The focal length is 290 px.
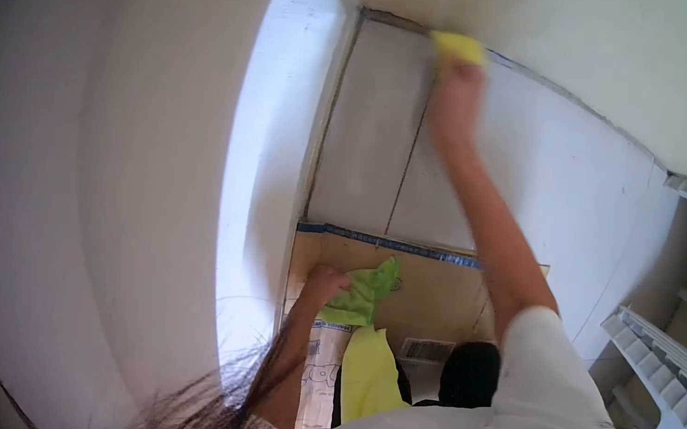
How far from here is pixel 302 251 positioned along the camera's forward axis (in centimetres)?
51.3

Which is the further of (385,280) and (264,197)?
(385,280)

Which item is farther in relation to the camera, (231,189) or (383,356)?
(383,356)

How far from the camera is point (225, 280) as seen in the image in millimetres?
463

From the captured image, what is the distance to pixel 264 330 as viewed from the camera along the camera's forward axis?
19.32 inches

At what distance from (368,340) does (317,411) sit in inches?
13.49

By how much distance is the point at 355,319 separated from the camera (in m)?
0.49

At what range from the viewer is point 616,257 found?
0.46 meters

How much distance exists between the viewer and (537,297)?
10.52 inches

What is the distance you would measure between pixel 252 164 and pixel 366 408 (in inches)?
16.77

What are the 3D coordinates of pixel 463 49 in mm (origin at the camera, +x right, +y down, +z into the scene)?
(155, -222, 313)

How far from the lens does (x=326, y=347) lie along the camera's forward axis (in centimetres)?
59.0

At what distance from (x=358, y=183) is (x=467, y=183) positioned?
2.548ft

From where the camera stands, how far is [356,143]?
1.07 m

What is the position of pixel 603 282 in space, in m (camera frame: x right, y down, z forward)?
(0.636, 0.179, 0.475)

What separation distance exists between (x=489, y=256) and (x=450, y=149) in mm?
135

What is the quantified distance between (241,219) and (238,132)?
5.21 inches

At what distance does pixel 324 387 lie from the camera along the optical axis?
62.4 centimetres

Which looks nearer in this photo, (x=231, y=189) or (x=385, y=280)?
(x=231, y=189)

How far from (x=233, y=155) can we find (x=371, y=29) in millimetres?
916

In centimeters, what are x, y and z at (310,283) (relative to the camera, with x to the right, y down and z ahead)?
(-6.2, 12.6, 51.4)
